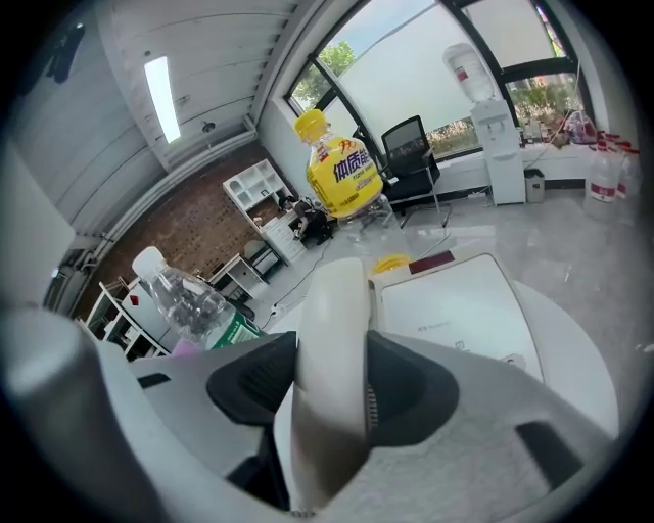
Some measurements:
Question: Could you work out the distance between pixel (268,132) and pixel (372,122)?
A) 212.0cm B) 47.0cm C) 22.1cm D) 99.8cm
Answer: A)

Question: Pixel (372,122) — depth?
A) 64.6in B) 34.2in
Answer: A)

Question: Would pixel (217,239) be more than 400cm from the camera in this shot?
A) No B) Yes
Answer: A)

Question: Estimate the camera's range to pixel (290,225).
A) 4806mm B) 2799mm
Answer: B)

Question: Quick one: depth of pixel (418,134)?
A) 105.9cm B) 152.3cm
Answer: A)

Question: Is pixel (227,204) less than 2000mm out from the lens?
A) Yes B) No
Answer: B)

